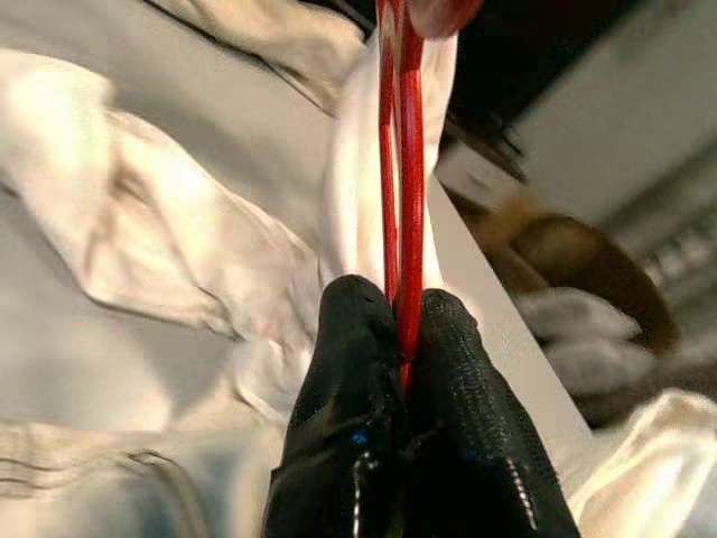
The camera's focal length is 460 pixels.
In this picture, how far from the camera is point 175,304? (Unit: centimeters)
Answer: Estimated at 25.6 cm.
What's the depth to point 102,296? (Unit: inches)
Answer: Close to 9.0 in.
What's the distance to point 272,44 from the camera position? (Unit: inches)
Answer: 22.3 in or so.
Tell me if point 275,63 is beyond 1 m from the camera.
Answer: No
